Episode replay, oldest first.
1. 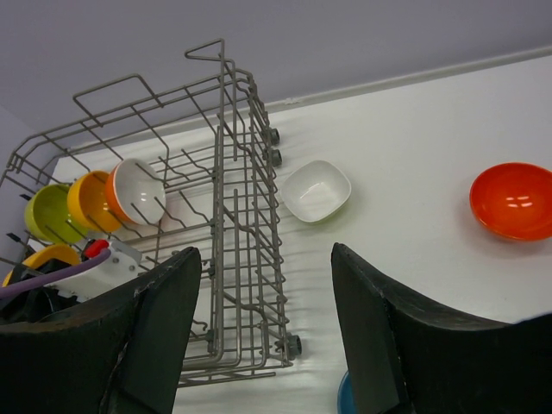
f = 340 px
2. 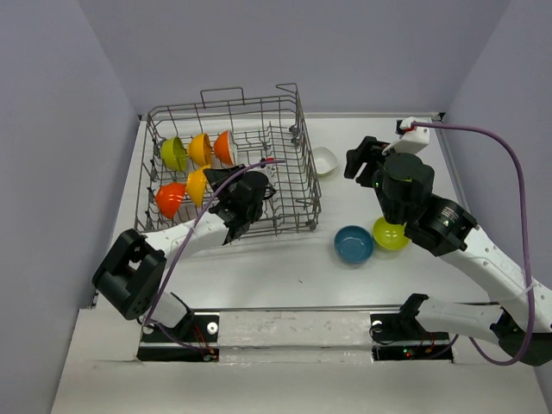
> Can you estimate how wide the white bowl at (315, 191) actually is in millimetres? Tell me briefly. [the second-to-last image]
Best guess: 103mm.
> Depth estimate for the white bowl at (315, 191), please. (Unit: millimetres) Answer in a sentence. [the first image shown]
It's about 570mm away.
